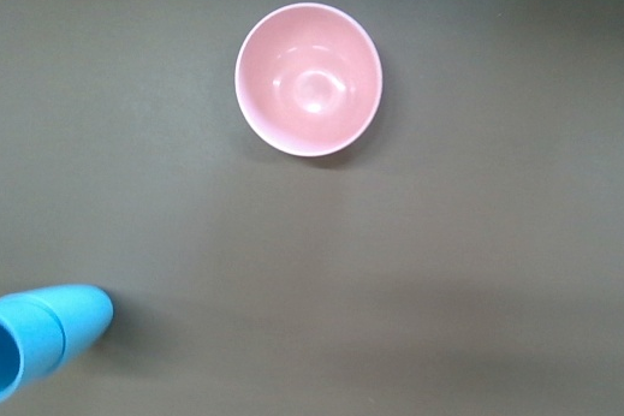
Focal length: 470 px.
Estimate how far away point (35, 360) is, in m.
0.381
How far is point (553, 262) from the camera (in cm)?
51.7
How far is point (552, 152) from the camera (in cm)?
49.6
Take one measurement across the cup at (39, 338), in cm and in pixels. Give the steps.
True size ≈ 7.9 cm
Edges: (26, 291), (49, 374)
Size in the image = √((49 − 26)² + (374 − 291)²) = 86 px
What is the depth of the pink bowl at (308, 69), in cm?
43.8
